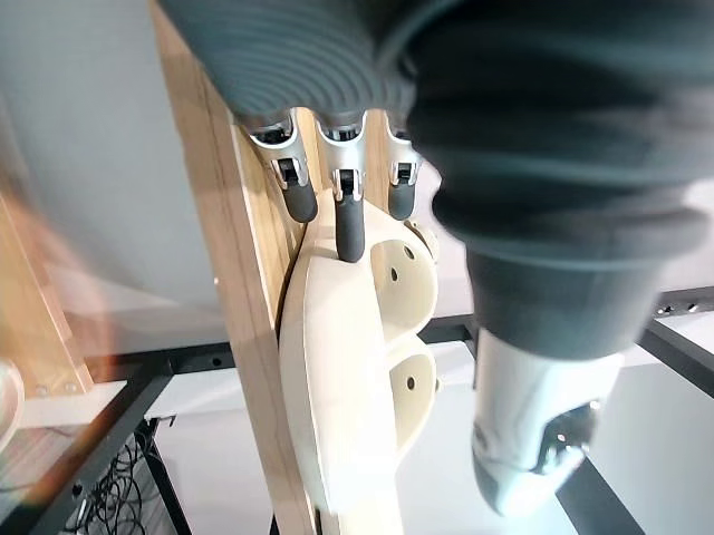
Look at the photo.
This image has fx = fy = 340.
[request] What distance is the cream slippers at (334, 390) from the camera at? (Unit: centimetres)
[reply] about 8.8 cm
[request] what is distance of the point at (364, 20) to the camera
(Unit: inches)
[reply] about 1.9 in
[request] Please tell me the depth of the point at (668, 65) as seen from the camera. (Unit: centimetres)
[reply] about 4.1 cm
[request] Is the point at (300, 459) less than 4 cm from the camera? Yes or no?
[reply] no
